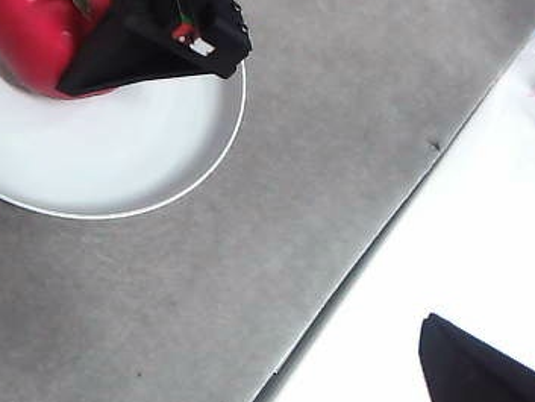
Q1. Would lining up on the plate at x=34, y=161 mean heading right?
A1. no

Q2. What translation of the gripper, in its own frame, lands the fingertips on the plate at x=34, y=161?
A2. 7.4 cm to the left; 4.5 cm down; 21.8 cm forward

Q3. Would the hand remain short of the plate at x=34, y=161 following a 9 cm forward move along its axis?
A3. yes

